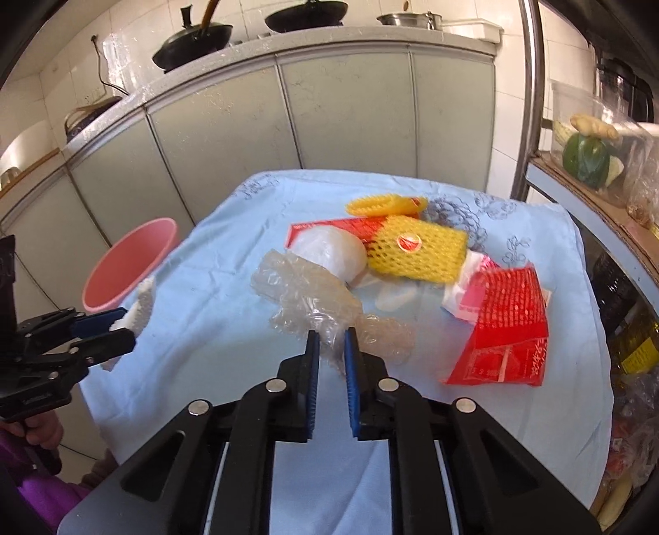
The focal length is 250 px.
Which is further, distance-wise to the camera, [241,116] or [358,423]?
[241,116]

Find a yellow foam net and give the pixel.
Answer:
(416,251)

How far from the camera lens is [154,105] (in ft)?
1.503

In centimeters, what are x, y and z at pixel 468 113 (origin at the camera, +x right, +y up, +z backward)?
(49.5, 56.6, -67.9)

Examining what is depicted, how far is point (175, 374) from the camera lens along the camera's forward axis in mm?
182

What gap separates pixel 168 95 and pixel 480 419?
2.678ft

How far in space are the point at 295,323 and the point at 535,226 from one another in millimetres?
279

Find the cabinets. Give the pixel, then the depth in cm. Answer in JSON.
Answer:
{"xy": [330, 107], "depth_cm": 61.1}

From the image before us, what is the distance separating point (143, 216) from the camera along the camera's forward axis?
66.6 centimetres

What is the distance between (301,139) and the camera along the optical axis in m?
0.661

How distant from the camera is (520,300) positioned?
0.371 feet

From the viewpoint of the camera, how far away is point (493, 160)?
815 mm

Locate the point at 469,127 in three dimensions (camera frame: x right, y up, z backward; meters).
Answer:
(0.510, 0.528, -0.719)

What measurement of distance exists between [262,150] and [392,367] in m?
0.685

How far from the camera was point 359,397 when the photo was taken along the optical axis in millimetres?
75

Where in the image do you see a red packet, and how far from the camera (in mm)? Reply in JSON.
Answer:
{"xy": [507, 325], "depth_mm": 110}

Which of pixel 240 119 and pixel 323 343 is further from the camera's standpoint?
pixel 240 119

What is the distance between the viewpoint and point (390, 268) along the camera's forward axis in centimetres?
20.4

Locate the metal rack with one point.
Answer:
(531, 103)

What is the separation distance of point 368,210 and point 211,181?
0.633 metres

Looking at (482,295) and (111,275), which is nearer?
(482,295)
